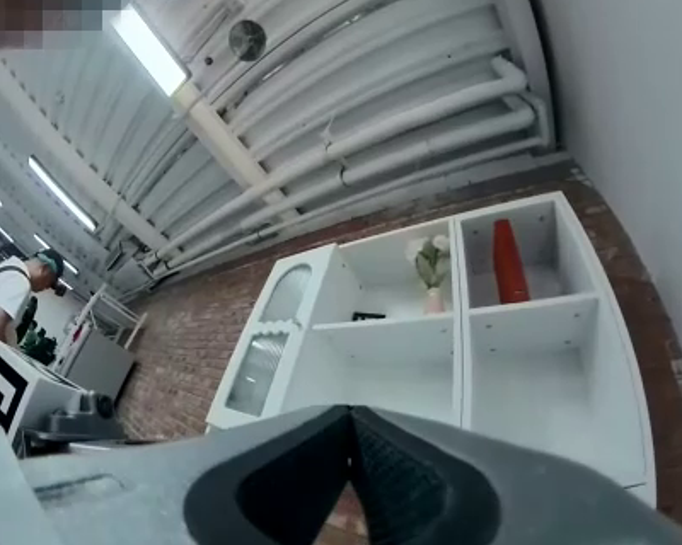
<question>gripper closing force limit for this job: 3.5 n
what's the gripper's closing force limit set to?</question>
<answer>it's set to 3.5 n.</answer>
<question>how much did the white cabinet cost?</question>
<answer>can't tell from a photo</answer>
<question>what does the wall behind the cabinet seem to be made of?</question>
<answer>it looks like it's made of brick.</answer>
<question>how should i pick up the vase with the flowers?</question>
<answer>grip it gently and keep it upright</answer>
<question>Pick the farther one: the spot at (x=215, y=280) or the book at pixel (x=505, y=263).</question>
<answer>The spot at (x=215, y=280).</answer>
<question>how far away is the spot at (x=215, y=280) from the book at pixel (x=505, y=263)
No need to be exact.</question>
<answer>241 cm.</answer>
